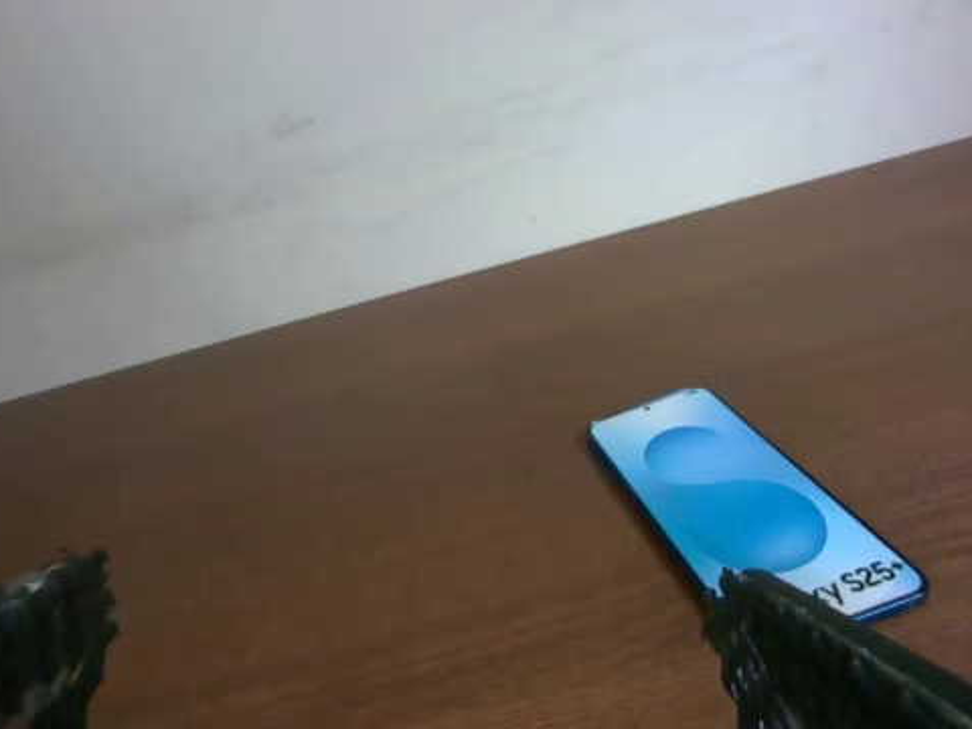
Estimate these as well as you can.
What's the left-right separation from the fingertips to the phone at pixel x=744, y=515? Probably 5.7 inches right.
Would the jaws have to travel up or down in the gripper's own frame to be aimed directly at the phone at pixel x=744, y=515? The gripper should go down.
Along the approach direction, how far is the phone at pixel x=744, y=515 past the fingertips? 6.5 inches along the approach axis.
